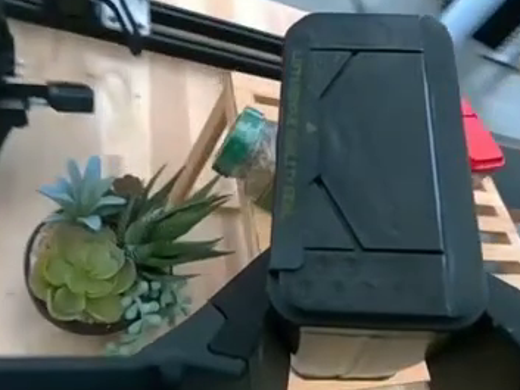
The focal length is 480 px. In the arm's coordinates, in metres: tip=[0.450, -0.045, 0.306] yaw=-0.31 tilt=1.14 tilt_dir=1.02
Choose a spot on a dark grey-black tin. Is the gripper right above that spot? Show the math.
Dark grey-black tin: at (373, 171)
Going straight down, the gripper lands: below the image
Error right in the image ≈ -0.017 m
Error up in the image ≈ -0.008 m (as if seen from straight overhead; perspective puts the point's pixel above the landing spot)
Image right, in the arm's axes = (cos(yaw), sin(yaw)) = (cos(-0.31), sin(-0.31)) = (0.952, -0.305)
Image up, in the arm's axes = (-sin(yaw), cos(yaw)) = (0.305, 0.952)
Move = error right × image right + error up × image up = -0.017 × (0.952, -0.305) + (-0.008) × (0.305, 0.952) = (-0.019, -0.002) m
New position = tip + move = (0.450, -0.045) + (-0.019, -0.002) = (0.431, -0.047) m
Length of the move = √((-0.019)² + (-0.002)²) = 0.019 m
Lined up (within 0.02 m)? 0.019 < 0.02, so yes
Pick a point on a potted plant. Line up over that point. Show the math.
Potted plant: at (108, 265)
Going straight down, the gripper lands: below the image
Error right in the image ≈ -0.044 m
Error up in the image ≈ 0.110 m
Image right, in the arm's axes = (cos(yaw), sin(yaw)) = (cos(-0.31), sin(-0.31)) = (0.952, -0.305)
Image up, in the arm's axes = (-sin(yaw), cos(yaw)) = (0.305, 0.952)
Move = error right × image right + error up × image up = -0.044 × (0.952, -0.305) + 0.110 × (0.305, 0.952) = (-0.008, 0.118) m
New position = tip + move = (0.450, -0.045) + (-0.008, 0.118) = (0.442, 0.073) m
Length of the move = √((-0.008)² + 0.118²) = 0.118 m
Lined up already (within 0.02 m)? 0.118 ≥ 0.02, so no
